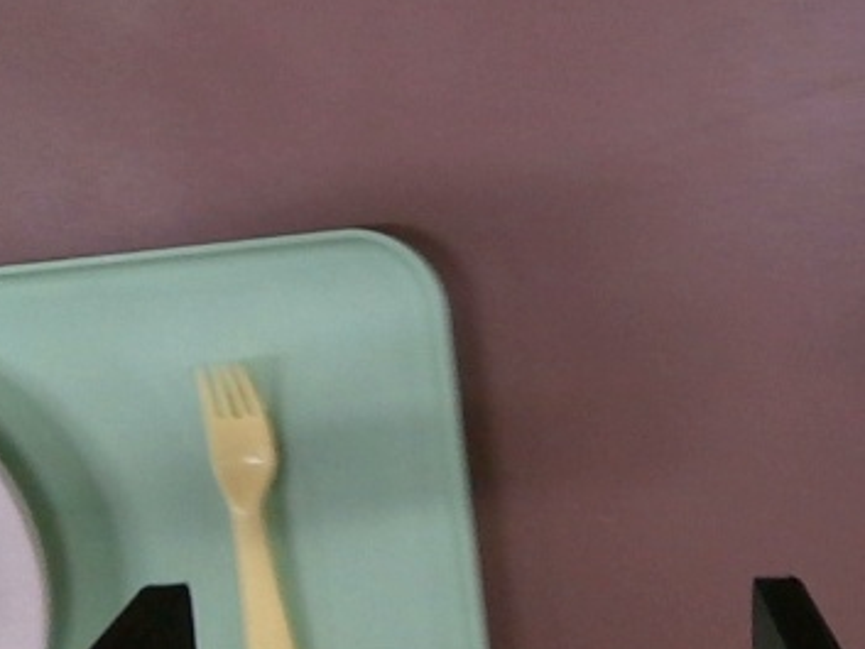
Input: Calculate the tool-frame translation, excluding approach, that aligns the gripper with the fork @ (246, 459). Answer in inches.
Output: left: 4.0 inches; down: 1.8 inches
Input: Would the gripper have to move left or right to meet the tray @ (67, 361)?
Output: left
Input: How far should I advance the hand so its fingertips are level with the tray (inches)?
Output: approximately 8.4 inches
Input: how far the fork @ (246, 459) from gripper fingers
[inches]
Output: approximately 9.2 inches
